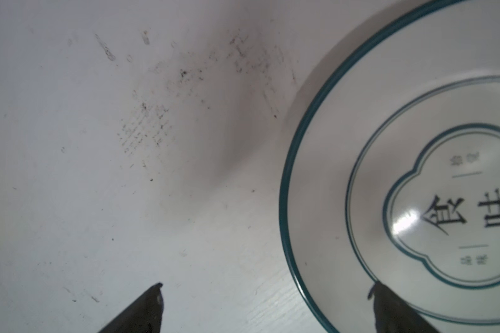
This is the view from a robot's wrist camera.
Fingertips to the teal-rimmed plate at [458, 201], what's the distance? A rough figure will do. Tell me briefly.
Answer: The distance separating the teal-rimmed plate at [458, 201] from the fingertips is 10 centimetres.
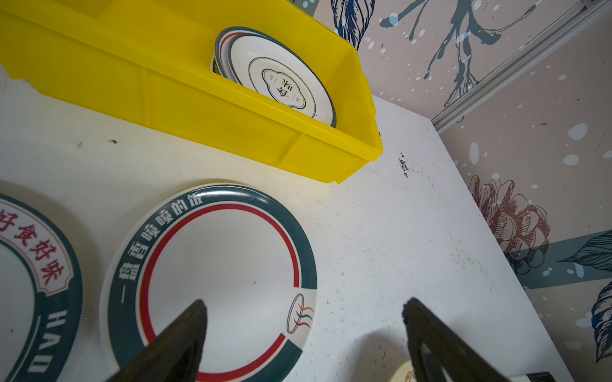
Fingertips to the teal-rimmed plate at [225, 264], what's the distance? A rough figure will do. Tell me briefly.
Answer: The distance separating the teal-rimmed plate at [225, 264] from the fingertips is 14 centimetres.
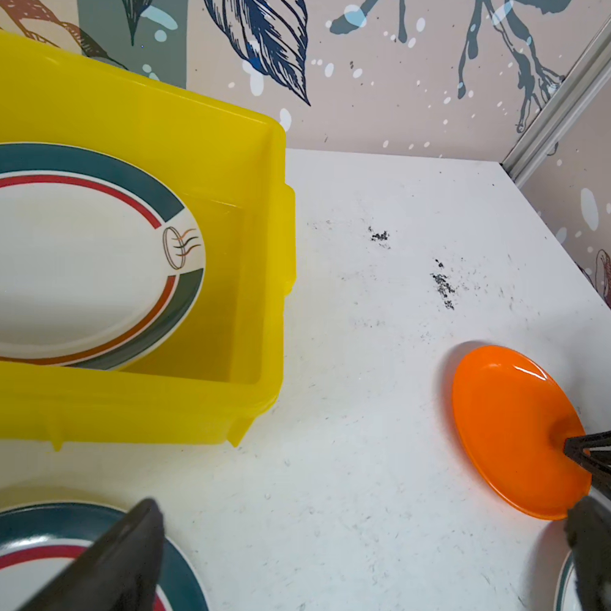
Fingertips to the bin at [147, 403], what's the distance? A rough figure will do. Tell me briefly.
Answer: The distance separating the bin at [147, 403] from the fingertips is 14 centimetres.
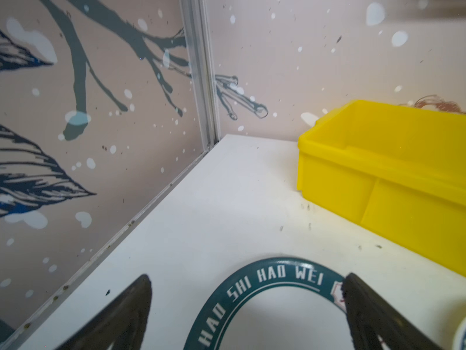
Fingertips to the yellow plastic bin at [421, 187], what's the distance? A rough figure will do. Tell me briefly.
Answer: The distance separating the yellow plastic bin at [421, 187] from the fingertips is 22 centimetres.
